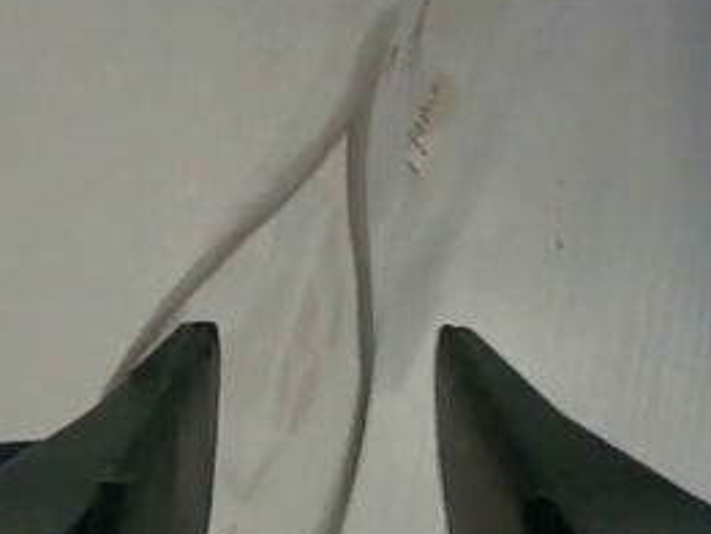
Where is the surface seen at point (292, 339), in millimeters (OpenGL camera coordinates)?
(-18, -21, -312)

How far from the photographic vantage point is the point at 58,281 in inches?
13.45

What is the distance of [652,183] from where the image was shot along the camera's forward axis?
0.26 metres

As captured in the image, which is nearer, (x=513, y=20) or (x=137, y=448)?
(x=137, y=448)

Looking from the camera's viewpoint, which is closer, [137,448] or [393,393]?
[137,448]

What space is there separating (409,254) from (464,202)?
2.2 cm

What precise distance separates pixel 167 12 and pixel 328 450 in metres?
0.14

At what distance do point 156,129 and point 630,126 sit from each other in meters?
0.14

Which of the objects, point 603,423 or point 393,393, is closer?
point 603,423

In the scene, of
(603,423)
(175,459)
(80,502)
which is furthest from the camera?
(603,423)

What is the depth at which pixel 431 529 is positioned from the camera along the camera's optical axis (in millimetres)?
309

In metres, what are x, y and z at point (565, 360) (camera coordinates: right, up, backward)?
(0.054, -0.024, -0.279)

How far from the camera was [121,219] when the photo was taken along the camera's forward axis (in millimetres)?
325

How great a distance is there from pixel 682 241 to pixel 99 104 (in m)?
0.17

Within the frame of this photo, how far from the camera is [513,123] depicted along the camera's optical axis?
268mm

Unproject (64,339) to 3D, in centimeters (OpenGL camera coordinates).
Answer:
(-9.5, -2.3, -34.7)

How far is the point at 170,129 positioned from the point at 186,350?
0.19 m

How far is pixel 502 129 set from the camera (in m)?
0.27

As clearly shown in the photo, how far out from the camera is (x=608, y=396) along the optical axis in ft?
0.91

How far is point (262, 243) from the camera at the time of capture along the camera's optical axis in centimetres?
30.7

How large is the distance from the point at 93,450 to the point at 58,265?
0.25 meters

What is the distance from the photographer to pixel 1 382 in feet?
1.19

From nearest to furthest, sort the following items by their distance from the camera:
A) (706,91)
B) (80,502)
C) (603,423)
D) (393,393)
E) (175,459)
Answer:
(80,502) < (175,459) < (706,91) < (603,423) < (393,393)
